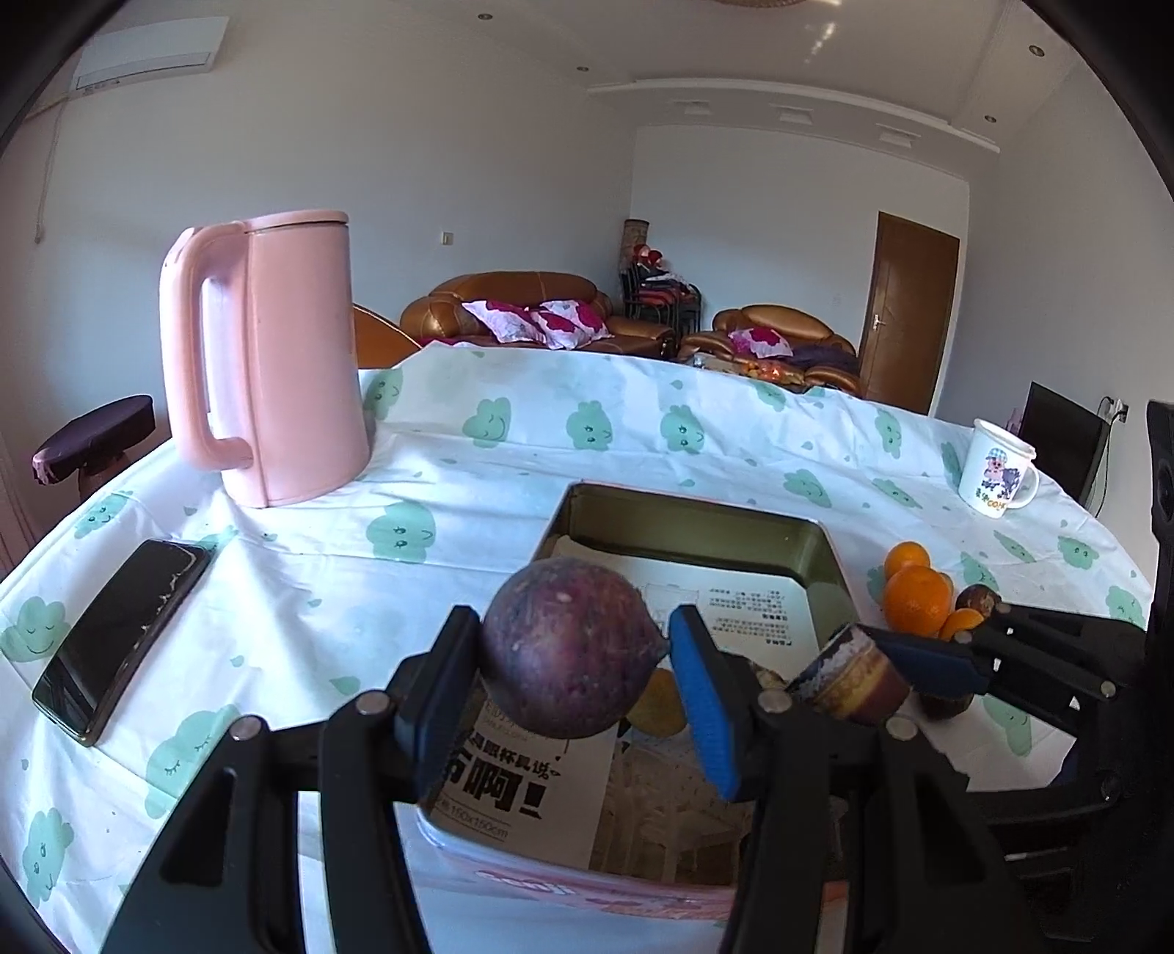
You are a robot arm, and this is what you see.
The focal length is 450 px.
Turn this picture through a full turn: is the pink kettle then on the left or right of it? Answer: Left
Seen from the camera, does reaching the pink kettle from its right put the hand between the round purple passion fruit at <572, 643> and the pink kettle? Answer: Yes
Which of the pink kettle or the round purple passion fruit at <572, 643> could a straight wire from the camera reach using the shorter length? Answer: The round purple passion fruit
By the rule that equal-sized things look smaller with distance, which of two equal-sized objects at these positions would seem smallest, the pink kettle or the round purple passion fruit at <572, 643>? Answer: The pink kettle
